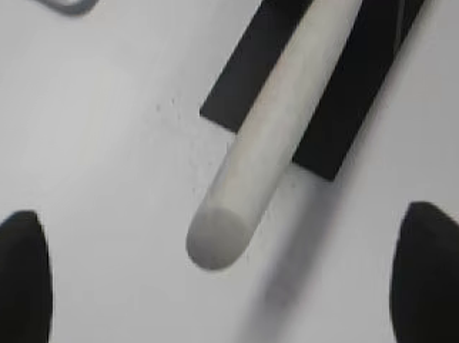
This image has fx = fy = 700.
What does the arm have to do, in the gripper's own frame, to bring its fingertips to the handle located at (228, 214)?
0.1 in to the right, 1.6 in down, 3.1 in forward.
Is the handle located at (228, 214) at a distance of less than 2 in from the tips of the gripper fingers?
No.
